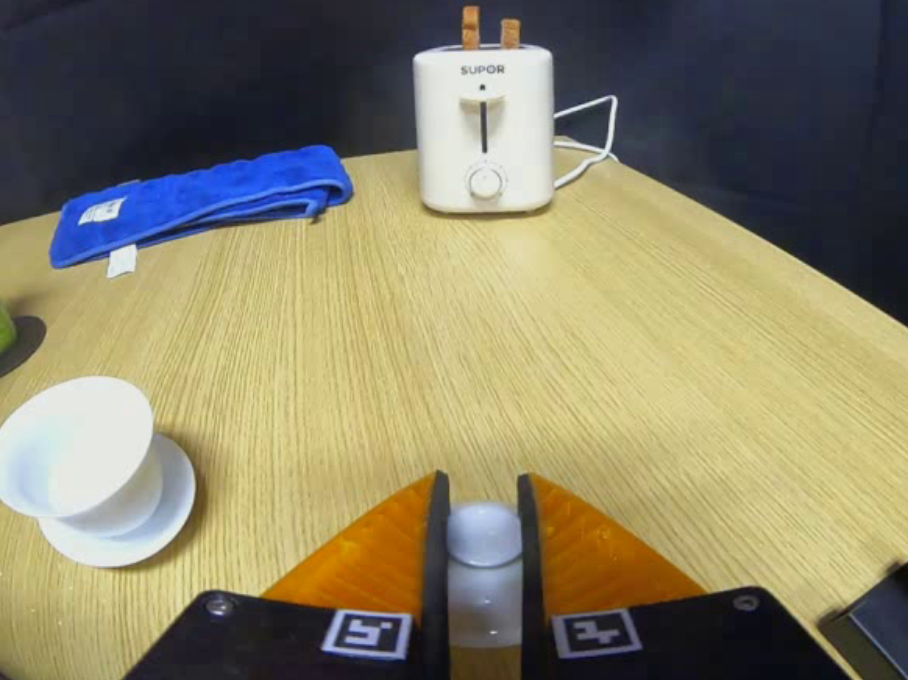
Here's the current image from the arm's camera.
Before I do anything, I need to know how wide the white toaster at (x=482, y=86) is. Give it in mm. No need to be exact. Number only.
129
Which object, the white teacup at (x=74, y=473) or the white toaster at (x=482, y=86), has more distance to the camera?
white toaster
